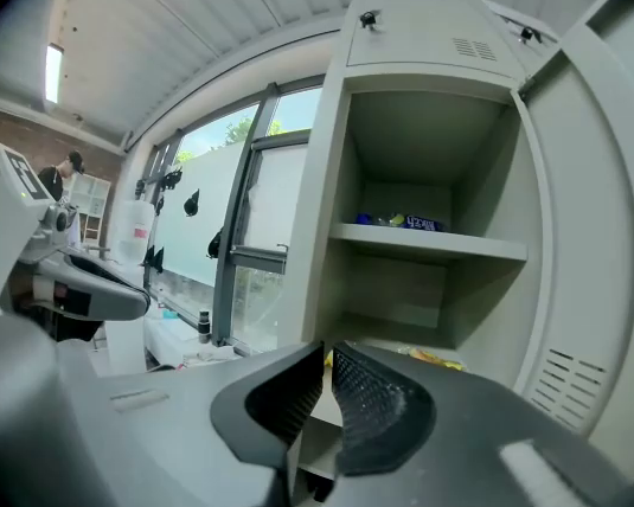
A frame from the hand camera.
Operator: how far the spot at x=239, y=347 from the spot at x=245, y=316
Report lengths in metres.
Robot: 0.218
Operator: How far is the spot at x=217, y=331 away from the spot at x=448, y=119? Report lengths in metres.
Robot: 1.508
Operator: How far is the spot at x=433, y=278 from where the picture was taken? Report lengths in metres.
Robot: 0.474
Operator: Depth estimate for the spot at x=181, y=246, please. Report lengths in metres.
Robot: 1.532
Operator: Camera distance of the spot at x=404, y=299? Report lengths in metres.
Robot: 0.504
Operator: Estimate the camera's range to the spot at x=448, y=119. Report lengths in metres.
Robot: 0.215
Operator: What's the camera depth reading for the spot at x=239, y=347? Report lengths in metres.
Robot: 1.110
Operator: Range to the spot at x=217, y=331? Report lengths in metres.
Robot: 1.128
